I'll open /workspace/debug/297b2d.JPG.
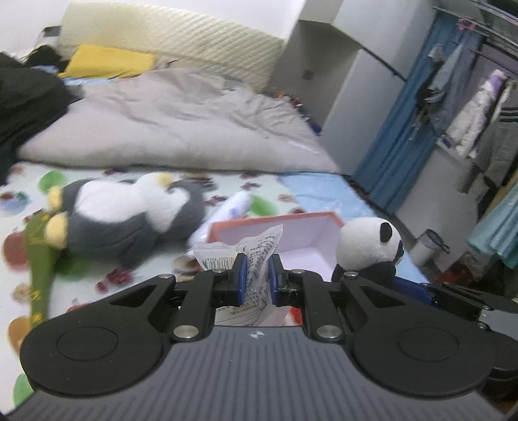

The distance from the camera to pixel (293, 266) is 539 mm.
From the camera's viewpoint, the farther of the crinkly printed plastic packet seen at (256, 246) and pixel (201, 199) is pixel (201, 199).
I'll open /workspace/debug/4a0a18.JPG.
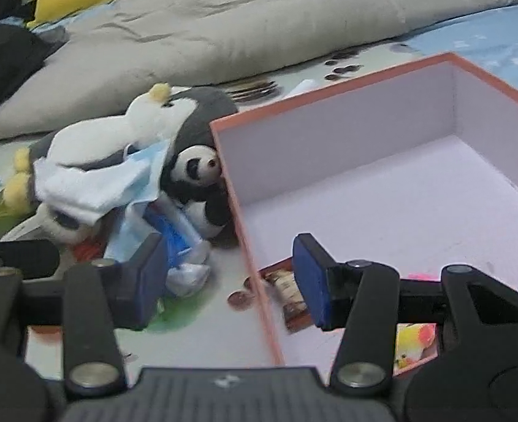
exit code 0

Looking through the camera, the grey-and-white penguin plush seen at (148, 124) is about 557 mm away.
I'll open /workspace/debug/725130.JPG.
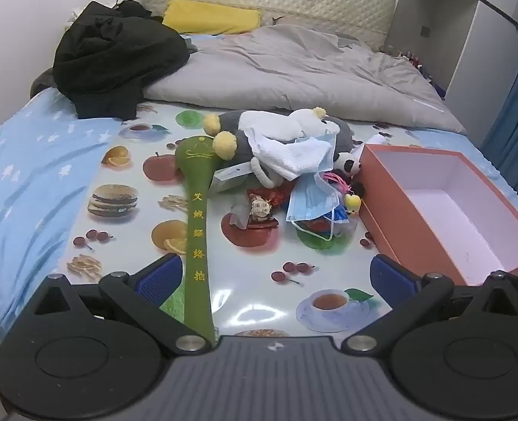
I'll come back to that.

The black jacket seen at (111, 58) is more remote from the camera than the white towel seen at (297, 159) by 143 mm.
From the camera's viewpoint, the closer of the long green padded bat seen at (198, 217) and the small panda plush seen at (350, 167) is the long green padded bat.
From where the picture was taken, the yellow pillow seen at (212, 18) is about 1524 mm away.
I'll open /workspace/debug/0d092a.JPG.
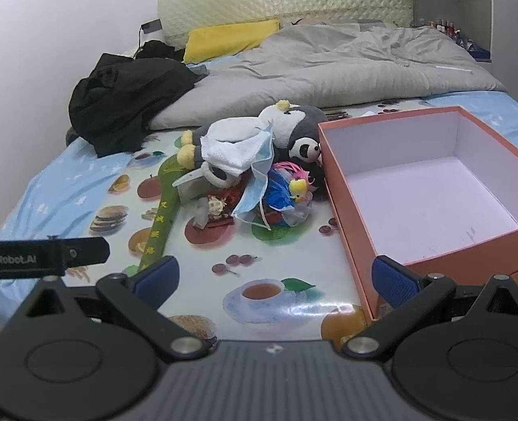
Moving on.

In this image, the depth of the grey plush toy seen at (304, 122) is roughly 592 mm.
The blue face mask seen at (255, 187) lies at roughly 521 mm from the camera.
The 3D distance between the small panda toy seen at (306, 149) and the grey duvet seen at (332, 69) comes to 449 mm.
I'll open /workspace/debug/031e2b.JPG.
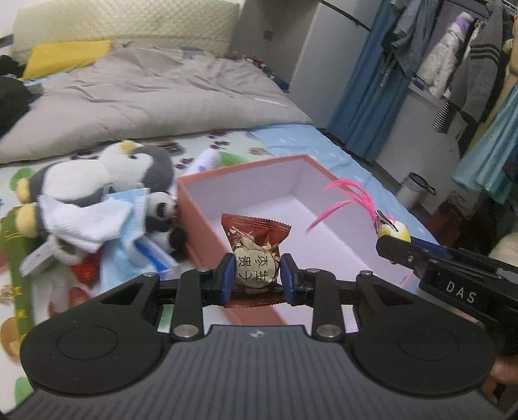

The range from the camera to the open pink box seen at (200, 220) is 320 mm.
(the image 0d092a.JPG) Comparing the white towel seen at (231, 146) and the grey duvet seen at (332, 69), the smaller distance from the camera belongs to the white towel.
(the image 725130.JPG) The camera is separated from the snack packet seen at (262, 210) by 494 mm.
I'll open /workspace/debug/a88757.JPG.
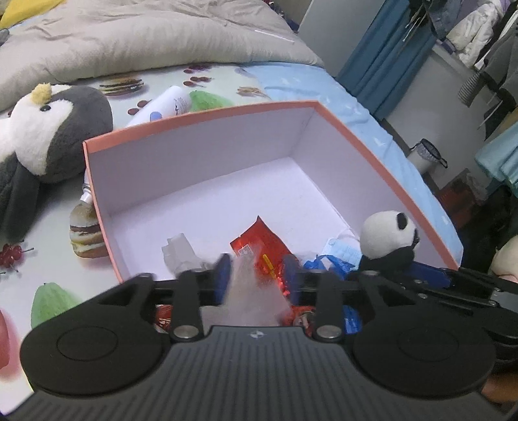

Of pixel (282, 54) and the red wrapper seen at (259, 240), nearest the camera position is the red wrapper seen at (259, 240).
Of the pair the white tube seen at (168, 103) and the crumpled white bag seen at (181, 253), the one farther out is the white tube.
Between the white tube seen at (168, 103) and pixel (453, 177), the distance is 2180 mm.
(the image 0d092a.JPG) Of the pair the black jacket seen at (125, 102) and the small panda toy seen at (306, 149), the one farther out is the black jacket.
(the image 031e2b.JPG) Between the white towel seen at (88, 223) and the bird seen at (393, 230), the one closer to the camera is the bird.
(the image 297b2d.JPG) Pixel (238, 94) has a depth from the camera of 1201 mm.
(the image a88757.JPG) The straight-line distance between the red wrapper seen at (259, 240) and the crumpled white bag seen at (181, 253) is 89 mm.
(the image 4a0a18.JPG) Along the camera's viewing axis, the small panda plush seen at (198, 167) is 493 mm out.
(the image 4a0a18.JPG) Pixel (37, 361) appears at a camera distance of 414 mm.
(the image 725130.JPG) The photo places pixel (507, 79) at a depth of 1551 mm.
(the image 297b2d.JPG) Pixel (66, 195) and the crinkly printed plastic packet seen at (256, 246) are 407 mm apart.
